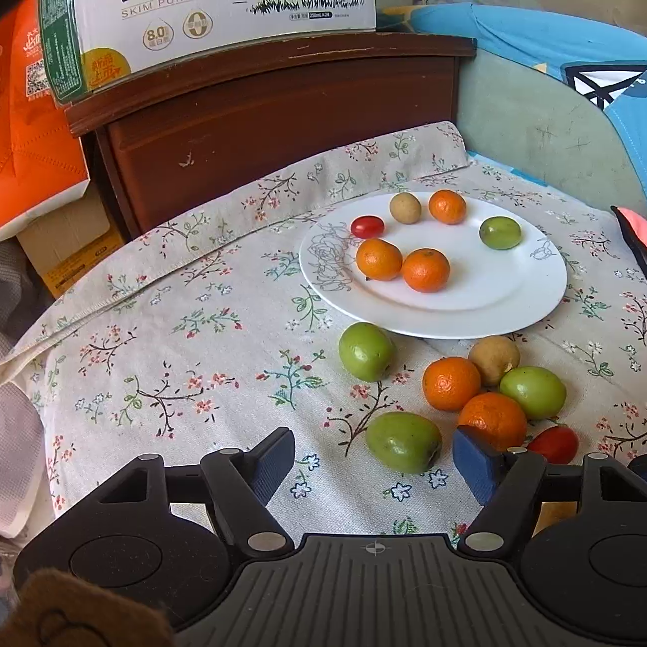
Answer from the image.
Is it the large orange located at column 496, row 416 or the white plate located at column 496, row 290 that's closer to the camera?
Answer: The large orange, I think.
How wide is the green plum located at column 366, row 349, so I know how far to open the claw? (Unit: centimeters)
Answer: Something like 2.9 centimeters.
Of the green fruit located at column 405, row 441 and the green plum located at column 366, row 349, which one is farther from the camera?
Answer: The green plum sits farther back.
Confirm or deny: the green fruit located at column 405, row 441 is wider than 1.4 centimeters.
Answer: yes
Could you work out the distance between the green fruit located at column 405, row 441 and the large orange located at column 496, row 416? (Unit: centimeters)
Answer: Straight line: 4.3 centimeters.
